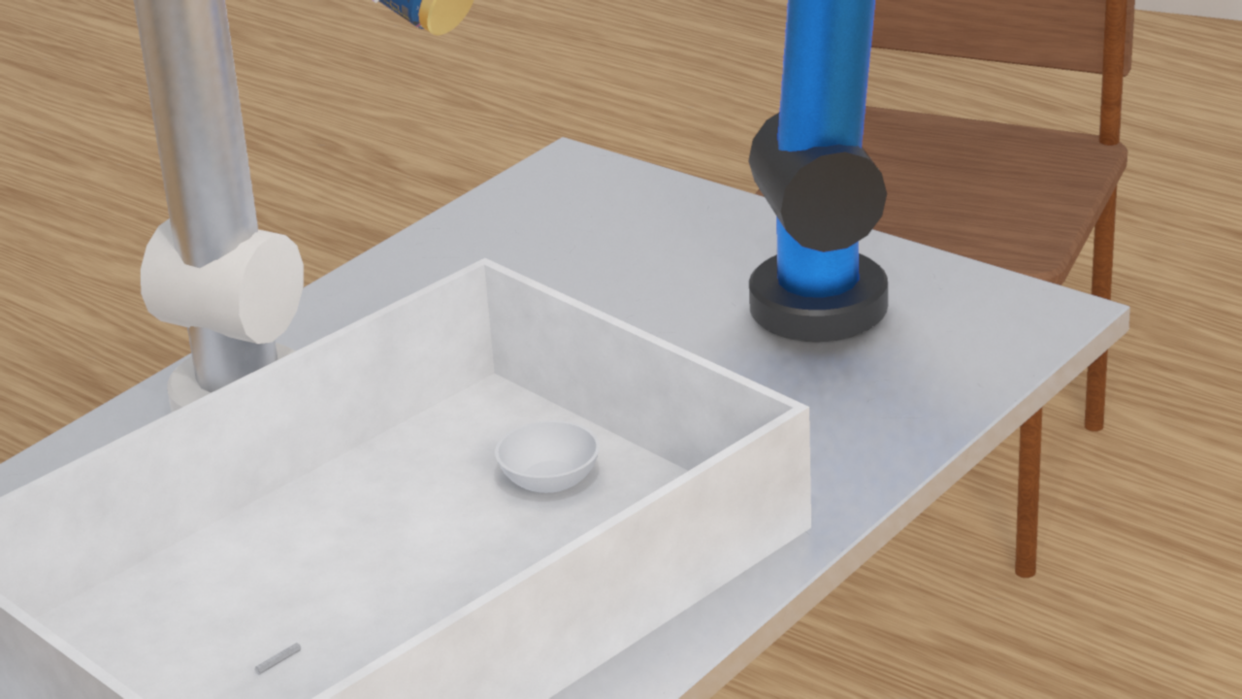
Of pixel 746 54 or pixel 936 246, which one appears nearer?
pixel 936 246

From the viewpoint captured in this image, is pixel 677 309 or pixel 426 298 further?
pixel 677 309

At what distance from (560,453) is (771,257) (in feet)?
1.194

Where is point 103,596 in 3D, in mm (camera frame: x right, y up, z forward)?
(-430, -205, 2000)

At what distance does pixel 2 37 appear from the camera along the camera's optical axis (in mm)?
5012

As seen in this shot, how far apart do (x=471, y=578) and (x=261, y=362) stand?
342 mm

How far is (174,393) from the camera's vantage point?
7.266 feet

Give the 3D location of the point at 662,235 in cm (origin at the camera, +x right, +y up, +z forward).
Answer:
(4.3, 11.9, 250.3)

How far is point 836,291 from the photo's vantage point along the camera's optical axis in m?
2.302

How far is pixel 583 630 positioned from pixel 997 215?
4.615 feet

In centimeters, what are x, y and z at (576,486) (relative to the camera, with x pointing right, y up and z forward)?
(-3.9, -12.0, 210.2)

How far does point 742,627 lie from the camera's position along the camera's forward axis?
1921 millimetres

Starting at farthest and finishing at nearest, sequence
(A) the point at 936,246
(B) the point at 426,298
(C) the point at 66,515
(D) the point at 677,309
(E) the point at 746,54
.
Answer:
(E) the point at 746,54, (A) the point at 936,246, (D) the point at 677,309, (B) the point at 426,298, (C) the point at 66,515

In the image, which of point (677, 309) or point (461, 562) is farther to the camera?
point (677, 309)

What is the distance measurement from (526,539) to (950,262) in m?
0.613

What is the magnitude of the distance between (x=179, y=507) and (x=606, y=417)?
1.280 feet

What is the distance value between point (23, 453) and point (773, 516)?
27.84 inches

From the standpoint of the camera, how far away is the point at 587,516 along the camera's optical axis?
2.061m

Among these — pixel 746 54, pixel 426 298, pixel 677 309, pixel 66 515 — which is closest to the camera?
pixel 66 515

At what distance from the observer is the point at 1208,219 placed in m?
4.036

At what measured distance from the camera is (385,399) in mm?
2184

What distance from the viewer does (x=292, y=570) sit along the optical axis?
2017 mm

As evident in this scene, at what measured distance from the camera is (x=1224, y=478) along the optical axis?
3377 mm
